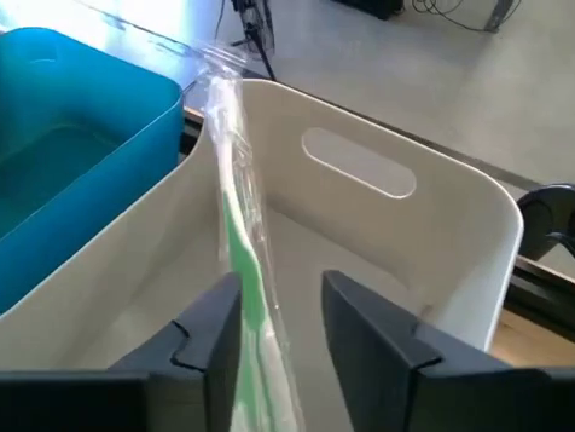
Horizontal direction for moving the white bin at (427, 243) to the teal bin at (18, 140)? (left/right)
Answer: left
Suppose the gripper extends 40 millimeters forward. Do the fingertips end up beyond the point level with the white bin at (427, 243)?
Answer: no
Picture-wise, is the white bin at (427, 243) up or down from the teal bin at (18, 140)?
Answer: down
